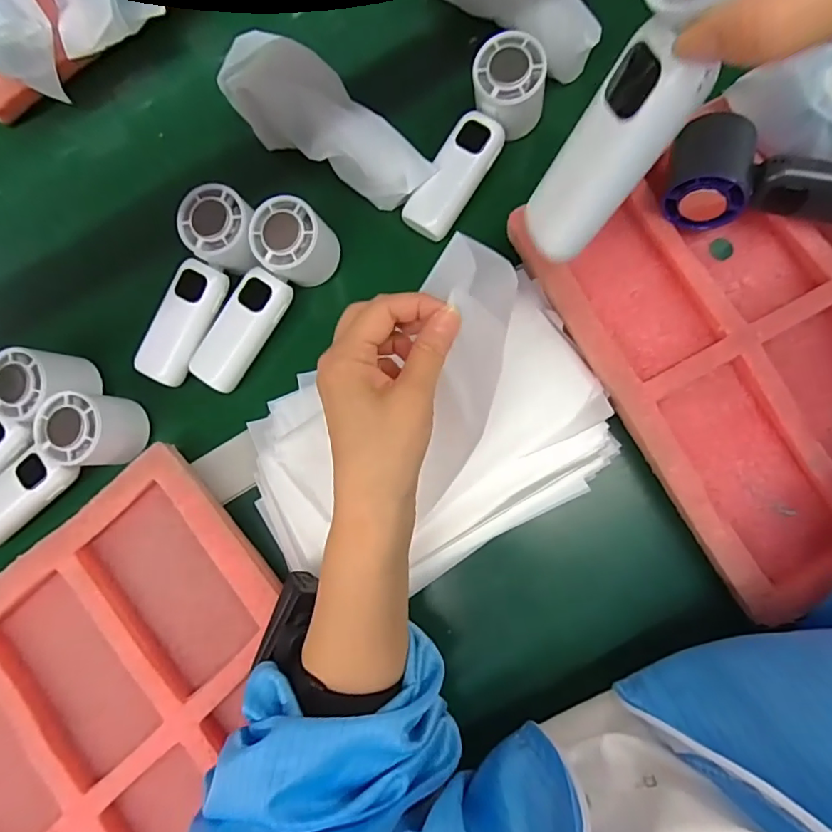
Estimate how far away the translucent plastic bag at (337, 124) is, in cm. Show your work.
Edge pixels: (233, 41), (403, 202)
Physical size ≈ 18.8 cm
Size in pixels = √((403 − 233)² + (202 − 41)²) = 234 px
Focal length ≈ 520 px
Depth = focal length × physical size ÷ size in pixels = 520 × 18.8 ÷ 234 = 41.8 cm
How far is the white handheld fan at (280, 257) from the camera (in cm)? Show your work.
Edge pixels: (320, 218), (189, 369)
Physical size ≈ 15.7 cm
Size in pixels = √((320 − 189)² + (369 − 218)²) = 200 px
Depth = focal length × physical size ÷ size in pixels = 520 × 15.7 ÷ 200 = 40.8 cm
